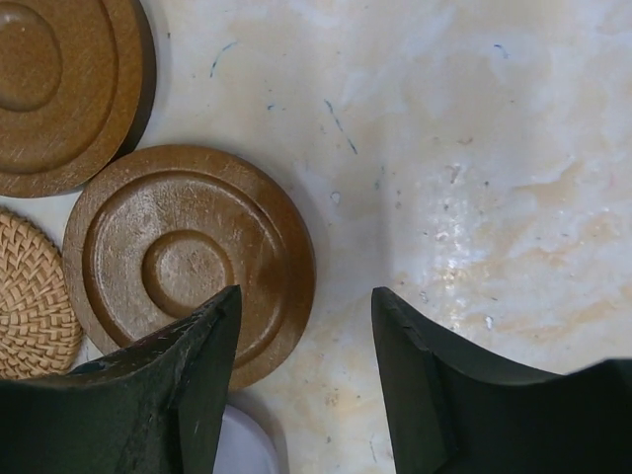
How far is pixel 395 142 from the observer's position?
15.3 centimetres

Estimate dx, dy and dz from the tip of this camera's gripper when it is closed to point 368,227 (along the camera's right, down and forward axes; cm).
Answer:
(2.6, -2.5, 1.2)

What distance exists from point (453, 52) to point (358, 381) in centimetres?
14.2

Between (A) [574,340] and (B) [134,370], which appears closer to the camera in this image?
(B) [134,370]

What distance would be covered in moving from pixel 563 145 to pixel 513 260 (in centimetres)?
4.8

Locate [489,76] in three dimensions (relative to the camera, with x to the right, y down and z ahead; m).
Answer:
(0.066, -0.062, 0.145)

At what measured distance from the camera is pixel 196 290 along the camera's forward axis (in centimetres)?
17.3

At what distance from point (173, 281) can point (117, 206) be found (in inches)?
1.57

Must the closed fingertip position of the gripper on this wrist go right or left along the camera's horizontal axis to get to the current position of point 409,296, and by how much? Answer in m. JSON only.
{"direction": "right", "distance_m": 0.044}

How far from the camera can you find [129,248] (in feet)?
0.549

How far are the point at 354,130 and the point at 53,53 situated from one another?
0.407 feet

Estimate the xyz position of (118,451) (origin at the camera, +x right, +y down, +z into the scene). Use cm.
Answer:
(-3.0, 3.3, 5.9)

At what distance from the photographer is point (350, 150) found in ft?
0.510

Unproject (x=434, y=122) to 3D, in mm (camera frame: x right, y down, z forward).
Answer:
(46, -46, 151)

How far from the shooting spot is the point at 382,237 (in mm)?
161

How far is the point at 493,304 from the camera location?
0.163 meters

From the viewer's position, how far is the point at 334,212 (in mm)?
161

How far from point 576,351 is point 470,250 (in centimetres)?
6.4

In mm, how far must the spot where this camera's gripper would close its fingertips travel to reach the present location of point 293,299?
15

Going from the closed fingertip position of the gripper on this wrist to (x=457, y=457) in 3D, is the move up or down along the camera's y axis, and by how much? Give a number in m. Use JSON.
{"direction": "down", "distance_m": 0.019}

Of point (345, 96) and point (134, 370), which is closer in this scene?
point (134, 370)

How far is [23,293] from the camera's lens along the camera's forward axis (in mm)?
179

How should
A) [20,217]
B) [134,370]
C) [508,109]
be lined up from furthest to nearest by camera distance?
[20,217], [508,109], [134,370]

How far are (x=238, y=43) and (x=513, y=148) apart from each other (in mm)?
115

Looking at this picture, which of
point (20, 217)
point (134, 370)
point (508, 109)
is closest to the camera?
point (134, 370)

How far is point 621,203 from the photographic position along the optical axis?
15.0 centimetres
